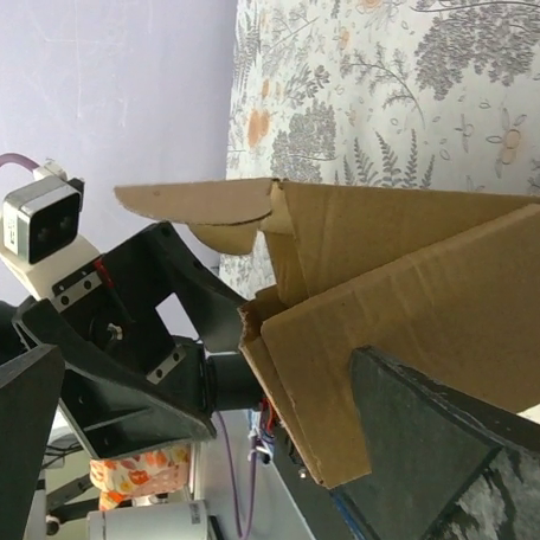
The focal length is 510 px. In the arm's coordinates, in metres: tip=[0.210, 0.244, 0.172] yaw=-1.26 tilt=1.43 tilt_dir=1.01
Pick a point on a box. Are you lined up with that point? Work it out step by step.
Box: at (456, 278)
Going straight down, the gripper lands at: (287, 350)
Gap right in the picture ≈ 0.014 m
Gap up in the picture ≈ 0.022 m
Picture right, in the arm's axes = (cos(yaw), sin(yaw)) = (cos(-1.26), sin(-1.26)) = (0.306, -0.952)
Picture up, in the arm's axes = (-sin(yaw), cos(yaw)) = (0.952, 0.306)
Move = gap right × picture right + gap up × picture up = 0.014 × (0.306, -0.952) + 0.022 × (0.952, 0.306) = (0.025, -0.007) m
Goal = tip + move = (0.210, 0.244) + (0.025, -0.007) = (0.235, 0.237) m
Distance to move = √(0.025² + (-0.007)²) = 0.026 m
Lined up (within 0.02 m)? 0.026 ≥ 0.02, so no
